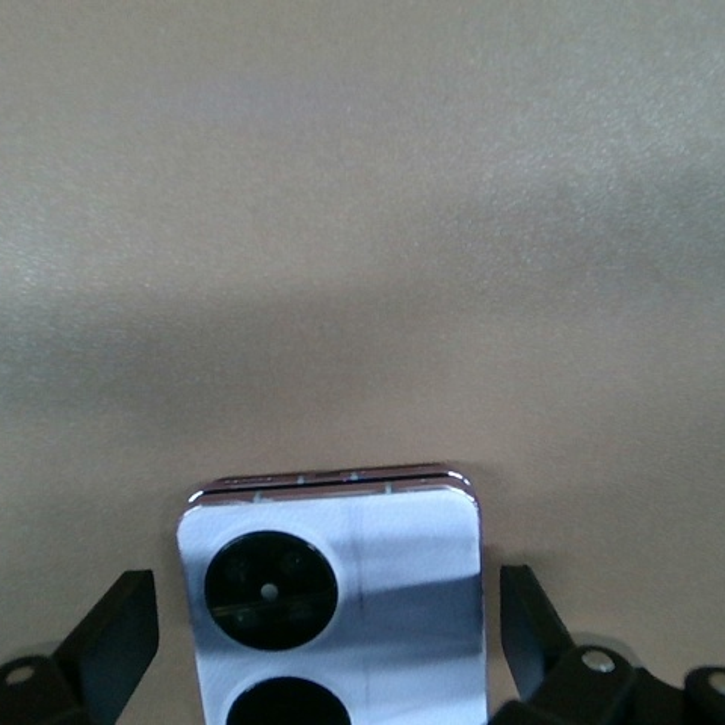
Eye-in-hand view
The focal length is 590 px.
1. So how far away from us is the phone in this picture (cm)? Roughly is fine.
About 14 cm
